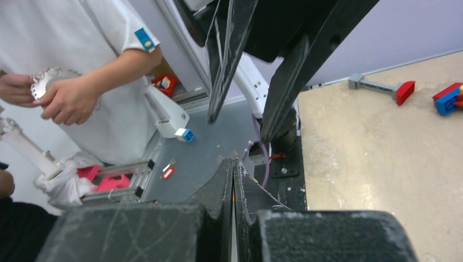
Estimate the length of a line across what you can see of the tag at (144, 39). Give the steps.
Physical size: about 6.3 cm
Edge pixels: (138, 30), (152, 50)
Size in pixels = sqrt((152 - 138)^2 + (50 - 30)^2) = 24 px
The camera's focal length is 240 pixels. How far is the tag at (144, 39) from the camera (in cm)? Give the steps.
Depth = focal length * physical size / size in pixels = 240 * 6.3 / 24 = 63.0 cm
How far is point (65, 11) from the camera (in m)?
0.60
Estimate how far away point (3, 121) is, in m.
0.70
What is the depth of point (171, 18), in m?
0.68
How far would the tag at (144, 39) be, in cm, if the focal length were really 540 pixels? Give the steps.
Depth = focal length * physical size / size in pixels = 540 * 6.3 / 24 = 141.8 cm
